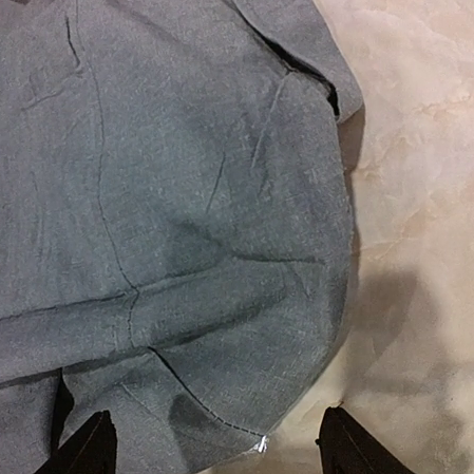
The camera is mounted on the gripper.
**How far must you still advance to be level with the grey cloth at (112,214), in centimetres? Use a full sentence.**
Projected onto the approach axis, the distance from the fingertips to the grey cloth comes to 8.8 centimetres.

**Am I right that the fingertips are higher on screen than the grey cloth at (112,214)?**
No.

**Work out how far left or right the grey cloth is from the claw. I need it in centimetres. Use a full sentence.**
Measured left/right from the fingertips, the grey cloth sits 4.7 centimetres left.

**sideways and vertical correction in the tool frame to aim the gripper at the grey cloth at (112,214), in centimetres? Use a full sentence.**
Aligning the claw with the grey cloth at (112,214) in the gripper's own frame takes 4.7 centimetres left and 3.3 centimetres up.

